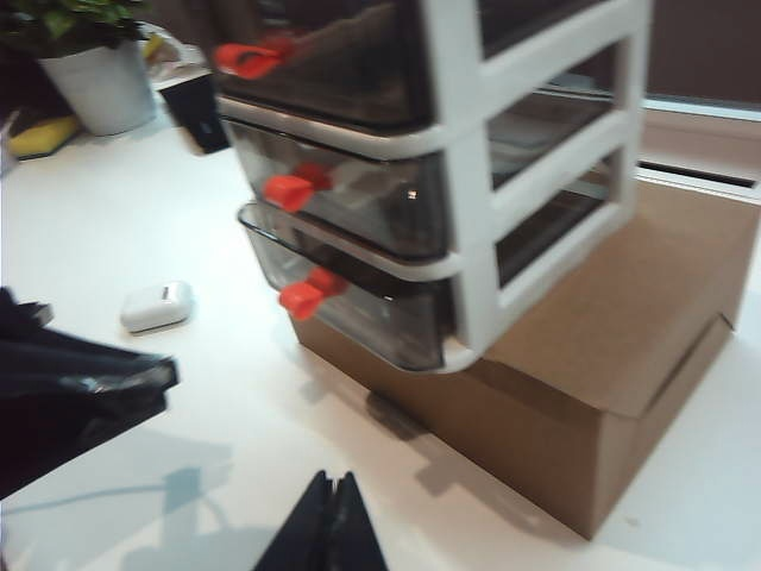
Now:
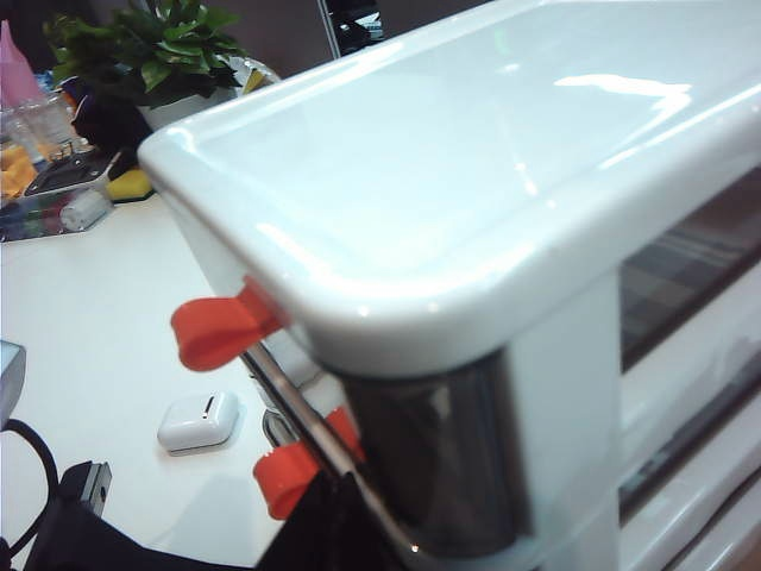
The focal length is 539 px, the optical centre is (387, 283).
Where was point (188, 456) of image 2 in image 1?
[149, 334]
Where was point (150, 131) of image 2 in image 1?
[52, 87]
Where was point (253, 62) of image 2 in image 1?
[151, 26]
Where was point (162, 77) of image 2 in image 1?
[67, 27]
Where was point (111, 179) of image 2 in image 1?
[12, 135]
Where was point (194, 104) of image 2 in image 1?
[99, 56]
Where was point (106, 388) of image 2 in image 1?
[53, 300]
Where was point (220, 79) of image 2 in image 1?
[127, 30]
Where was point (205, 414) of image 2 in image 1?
[163, 299]
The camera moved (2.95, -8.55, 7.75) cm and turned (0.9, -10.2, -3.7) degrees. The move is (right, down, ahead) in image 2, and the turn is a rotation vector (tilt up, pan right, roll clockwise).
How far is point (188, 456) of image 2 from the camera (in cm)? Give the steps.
In image 1: (149, 334)
Lens distortion: small
Corrected for the turn = (149, 334) rotated by (-0.9, 10.2, 3.7) degrees = (253, 328)
Parallax in y = 328 - 456 = -128 px
Pixels from centre = 328 - 283 = 45 px
Depth = (focal length · move down - pixels from centre · move ahead) / parallax = (539 · (-8.55) - 45 · 7.75) / (-128) = (-4608.45 - 348.75) / (-128) = -4957.2 / (-128) = 38.7 cm
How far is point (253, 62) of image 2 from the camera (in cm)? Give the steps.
In image 1: (151, 26)
Lens distortion: small
Corrected for the turn = (151, 26) rotated by (-0.9, 10.2, 3.7) degrees = (275, 39)
Parallax in y = 39 - 62 = -23 px
Pixels from centre = 39 - 283 = -244 px
Depth = (focal length · move down - pixels from centre · move ahead) / parallax = (539 · (-8.55) - (-244) · 7.75) / (-23) = (-4608.45 - (-1891)) / (-23) = -2717.45 / (-23) = 118.1 cm
